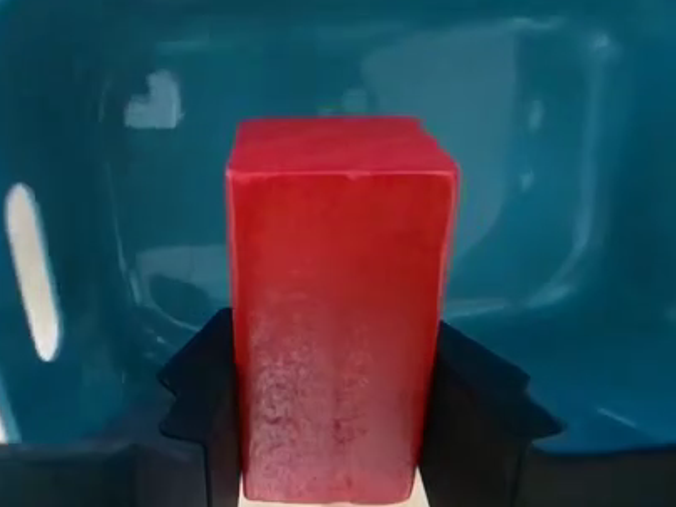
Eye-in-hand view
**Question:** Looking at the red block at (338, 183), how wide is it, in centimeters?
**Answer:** 2.9 centimeters

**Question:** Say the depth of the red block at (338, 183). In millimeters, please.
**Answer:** 68 millimeters

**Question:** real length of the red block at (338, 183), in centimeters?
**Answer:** 6.3 centimeters

